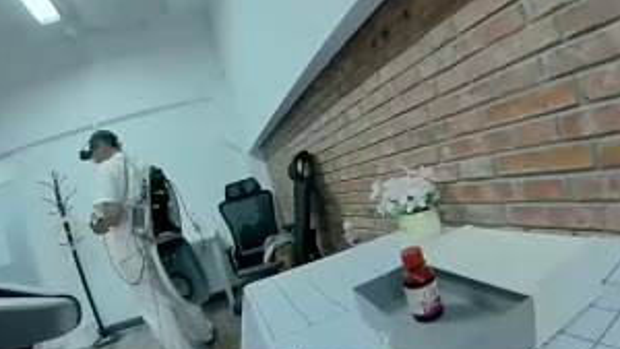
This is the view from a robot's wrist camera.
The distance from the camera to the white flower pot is eighty-one centimetres.
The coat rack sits two hundred eighty-eight centimetres from the camera.
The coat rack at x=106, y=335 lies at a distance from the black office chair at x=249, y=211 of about two hundred five centimetres.
